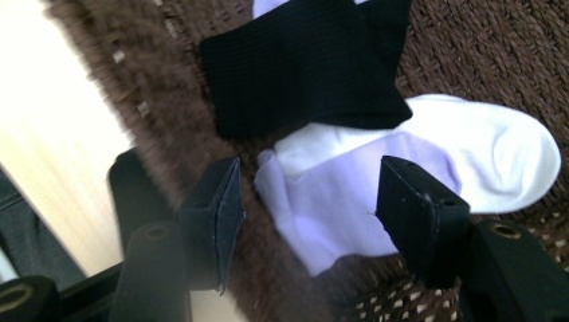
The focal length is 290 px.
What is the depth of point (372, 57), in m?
0.18
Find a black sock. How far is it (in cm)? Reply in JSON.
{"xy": [309, 66], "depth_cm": 17.9}
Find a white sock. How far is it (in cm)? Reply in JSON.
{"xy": [506, 158], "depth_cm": 19.7}
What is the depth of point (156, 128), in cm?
11.5
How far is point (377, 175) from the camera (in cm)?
20.4
